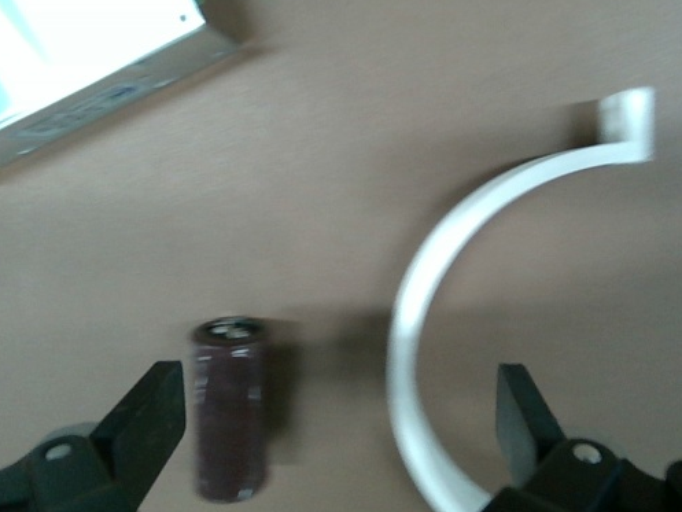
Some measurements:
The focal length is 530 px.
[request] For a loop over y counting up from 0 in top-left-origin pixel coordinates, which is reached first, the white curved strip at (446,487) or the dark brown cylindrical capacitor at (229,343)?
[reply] the dark brown cylindrical capacitor
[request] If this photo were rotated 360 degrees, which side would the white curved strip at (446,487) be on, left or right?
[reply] right
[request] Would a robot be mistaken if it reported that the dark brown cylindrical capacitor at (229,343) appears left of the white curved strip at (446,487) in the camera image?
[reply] no
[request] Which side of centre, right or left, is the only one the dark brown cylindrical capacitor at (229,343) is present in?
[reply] left
